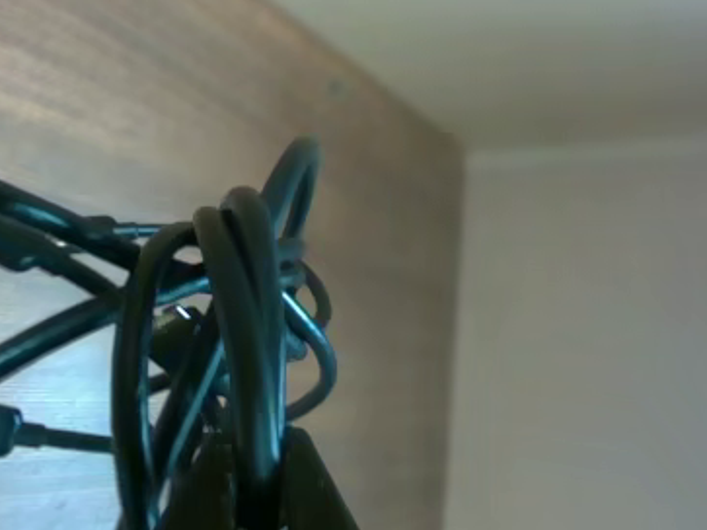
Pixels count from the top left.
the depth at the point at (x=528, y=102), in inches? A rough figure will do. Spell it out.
Thirty inches.
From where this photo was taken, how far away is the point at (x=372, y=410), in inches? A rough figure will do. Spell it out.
Twenty-nine inches.
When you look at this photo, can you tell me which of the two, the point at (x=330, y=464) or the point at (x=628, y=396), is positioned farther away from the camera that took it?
The point at (x=628, y=396).
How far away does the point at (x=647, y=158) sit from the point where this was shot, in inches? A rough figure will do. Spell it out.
Thirty-three inches.
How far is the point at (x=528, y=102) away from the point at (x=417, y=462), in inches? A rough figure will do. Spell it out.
Eighteen inches.
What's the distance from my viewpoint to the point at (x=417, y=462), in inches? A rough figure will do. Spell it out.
Thirty-two inches.
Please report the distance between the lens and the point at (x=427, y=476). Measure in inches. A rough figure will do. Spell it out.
Thirty-three inches.
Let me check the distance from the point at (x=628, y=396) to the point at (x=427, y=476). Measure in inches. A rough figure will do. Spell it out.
Ten inches.
